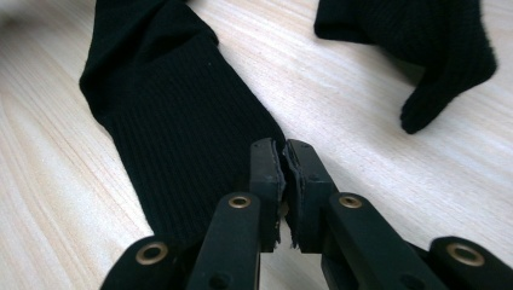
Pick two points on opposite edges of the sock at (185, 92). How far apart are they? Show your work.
Real span ≈ 6.8 cm
Edge pixels: (114, 142), (227, 63)
Span in the image = sqrt((227 - 114)^2 + (142 - 63)^2) = 138 px
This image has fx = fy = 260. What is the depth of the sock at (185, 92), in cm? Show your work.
Depth = focal length * real span / span in the image = 260 * 6.8 / 138 = 12.8 cm
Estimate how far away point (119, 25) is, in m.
0.169
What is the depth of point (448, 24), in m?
0.080
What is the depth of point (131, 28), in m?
0.161
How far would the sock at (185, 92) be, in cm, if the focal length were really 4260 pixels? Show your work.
Depth = focal length * real span / span in the image = 4260 * 6.8 / 138 = 209.9 cm
